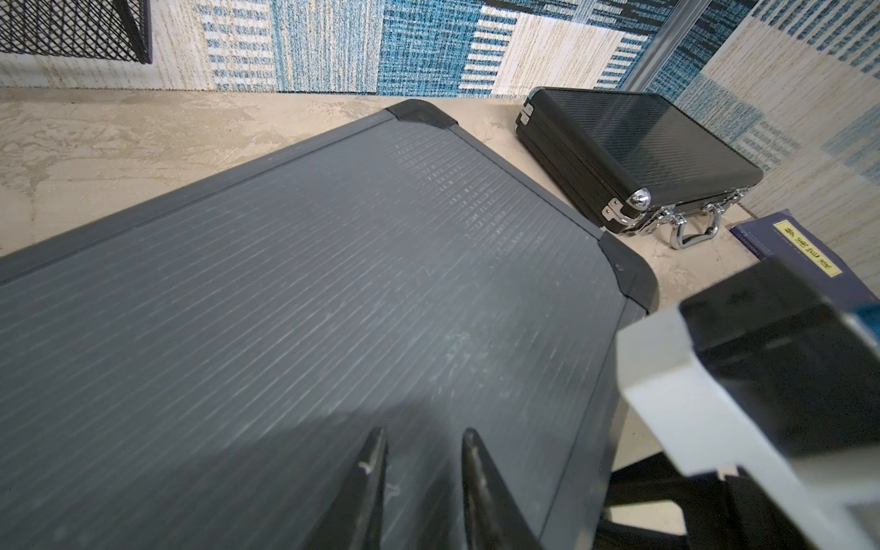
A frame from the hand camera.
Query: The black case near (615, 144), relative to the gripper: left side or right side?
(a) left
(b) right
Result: b
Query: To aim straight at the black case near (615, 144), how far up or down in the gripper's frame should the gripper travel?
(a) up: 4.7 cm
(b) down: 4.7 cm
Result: a
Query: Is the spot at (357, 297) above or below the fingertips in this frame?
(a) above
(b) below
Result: a
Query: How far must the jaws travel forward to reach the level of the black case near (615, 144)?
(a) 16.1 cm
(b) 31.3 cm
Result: b
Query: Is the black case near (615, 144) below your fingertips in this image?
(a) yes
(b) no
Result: b
